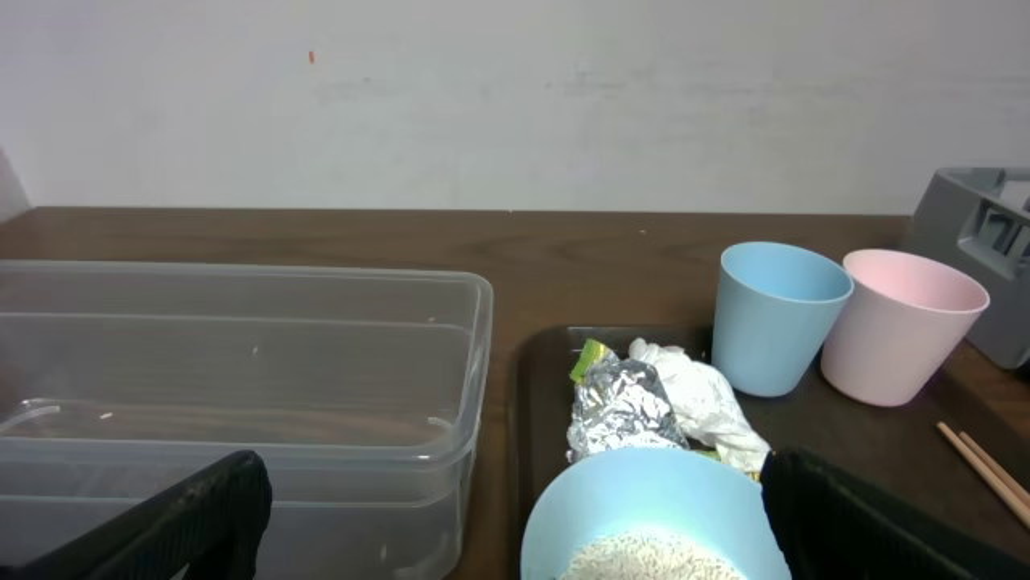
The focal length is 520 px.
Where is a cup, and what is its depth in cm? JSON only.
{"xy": [774, 305], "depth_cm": 29.9}
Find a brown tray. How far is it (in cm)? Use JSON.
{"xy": [885, 443], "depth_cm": 31.5}
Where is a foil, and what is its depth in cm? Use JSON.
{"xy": [623, 418], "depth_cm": 29.4}
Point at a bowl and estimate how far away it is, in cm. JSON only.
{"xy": [631, 490], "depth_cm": 24.8}
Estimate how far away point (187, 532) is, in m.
0.073
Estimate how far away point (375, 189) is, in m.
0.613
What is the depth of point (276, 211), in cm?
61.1
